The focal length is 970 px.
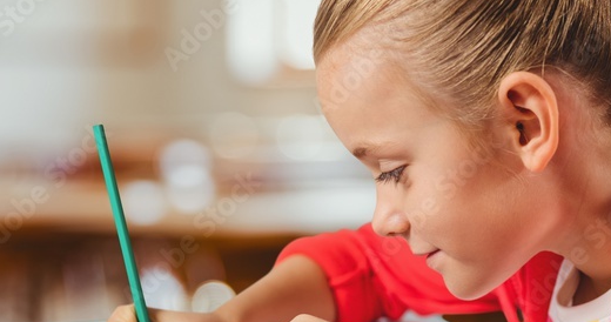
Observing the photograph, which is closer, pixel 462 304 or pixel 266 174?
pixel 462 304

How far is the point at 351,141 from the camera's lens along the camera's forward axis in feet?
2.22

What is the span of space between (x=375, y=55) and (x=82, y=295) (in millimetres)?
2229

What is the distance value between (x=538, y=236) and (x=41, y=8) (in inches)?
119

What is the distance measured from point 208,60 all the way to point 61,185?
40.0 inches

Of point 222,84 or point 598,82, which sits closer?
point 598,82

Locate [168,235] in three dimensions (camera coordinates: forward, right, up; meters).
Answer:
(2.60, -0.37, -0.20)

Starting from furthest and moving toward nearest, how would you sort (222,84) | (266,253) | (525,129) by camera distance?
(222,84)
(266,253)
(525,129)

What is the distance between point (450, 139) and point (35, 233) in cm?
215

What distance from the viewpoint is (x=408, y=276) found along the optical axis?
0.91 m

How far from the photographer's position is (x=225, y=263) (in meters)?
2.70

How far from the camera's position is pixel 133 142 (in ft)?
10.3

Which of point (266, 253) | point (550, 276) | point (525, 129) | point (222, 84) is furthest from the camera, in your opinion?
point (222, 84)

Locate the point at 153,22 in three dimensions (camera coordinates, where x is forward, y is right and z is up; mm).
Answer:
(3532, -553, 502)

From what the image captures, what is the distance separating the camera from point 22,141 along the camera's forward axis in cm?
325

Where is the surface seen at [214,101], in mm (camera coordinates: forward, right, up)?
(3503, -328, 214)

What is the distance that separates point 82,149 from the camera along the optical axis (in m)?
3.29

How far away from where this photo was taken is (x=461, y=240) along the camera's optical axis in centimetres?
67

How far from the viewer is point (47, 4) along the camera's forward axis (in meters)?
3.46

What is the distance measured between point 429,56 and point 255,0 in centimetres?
285

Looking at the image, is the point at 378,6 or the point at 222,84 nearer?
the point at 378,6

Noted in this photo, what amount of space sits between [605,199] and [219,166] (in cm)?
230

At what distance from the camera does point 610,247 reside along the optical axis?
741 mm
